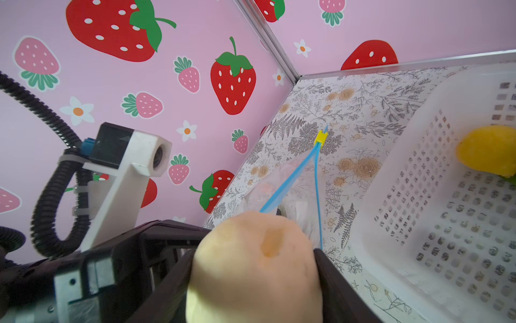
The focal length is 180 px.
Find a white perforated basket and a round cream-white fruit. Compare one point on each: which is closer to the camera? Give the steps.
White perforated basket: at (432, 238), depth ≈ 24.8 cm
Round cream-white fruit: at (255, 276), depth ≈ 6.8 cm
Compare the depths: 6.8 < 24.8
Closer: round cream-white fruit
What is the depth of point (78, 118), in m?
0.449
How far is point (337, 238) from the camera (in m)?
0.327
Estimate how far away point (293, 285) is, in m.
0.070
